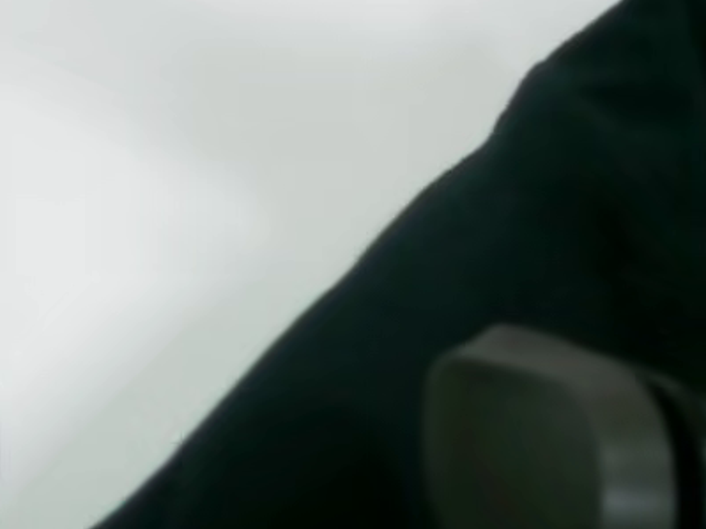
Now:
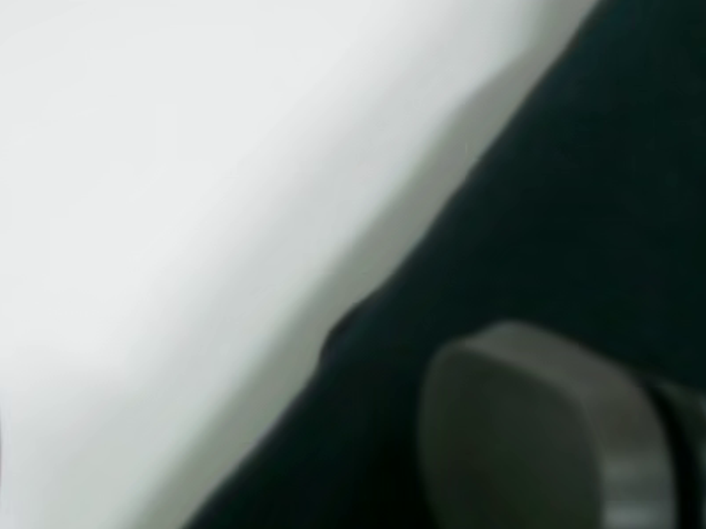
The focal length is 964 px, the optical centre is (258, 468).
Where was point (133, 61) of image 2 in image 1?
[58, 313]
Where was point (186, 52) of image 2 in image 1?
[100, 303]
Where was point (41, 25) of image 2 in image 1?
out of view
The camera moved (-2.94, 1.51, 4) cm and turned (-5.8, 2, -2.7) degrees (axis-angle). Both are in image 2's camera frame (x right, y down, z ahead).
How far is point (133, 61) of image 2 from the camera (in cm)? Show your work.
Same point in image 1: (58, 313)
Lens distortion: small
With the camera's turn undone = (58, 313) rotated by (5.8, -2, 2.7) degrees = (28, 199)
Shift in y = 199 - 61 = 138 px
Pixels from centre = 199 - 468 = -269 px
Depth = (focal length * move down - pixels from centre * move ahead) / shift = (964 * 1.51 - (-269) * 4) / 138 = (1455.64 - (-1076)) / 138 = 2531.64 / 138 = 18.3 cm
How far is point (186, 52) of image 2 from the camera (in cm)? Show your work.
Same point in image 1: (100, 303)
Lens distortion: small
With the camera's turn undone = (100, 303) rotated by (5.8, -2, 2.7) degrees = (72, 191)
Shift in y = 191 - 52 = 139 px
Pixels from centre = 191 - 468 = -277 px
Depth = (focal length * move down - pixels from centre * move ahead) / shift = (964 * 1.51 - (-277) * 4) / 139 = (1455.64 - (-1108)) / 139 = 2563.64 / 139 = 18.4 cm
